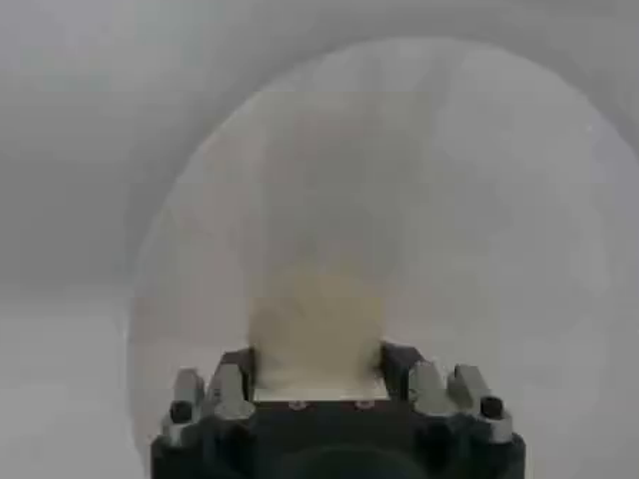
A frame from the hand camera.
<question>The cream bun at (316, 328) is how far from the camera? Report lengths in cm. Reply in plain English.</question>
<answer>Estimated at 19.9 cm.</answer>
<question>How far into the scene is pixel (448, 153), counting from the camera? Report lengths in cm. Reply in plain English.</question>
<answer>The depth is 25.6 cm.</answer>
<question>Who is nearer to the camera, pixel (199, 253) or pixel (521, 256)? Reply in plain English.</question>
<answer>pixel (199, 253)</answer>
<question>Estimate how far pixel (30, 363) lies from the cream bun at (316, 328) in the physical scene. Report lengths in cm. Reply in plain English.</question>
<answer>I get 14.1 cm.</answer>
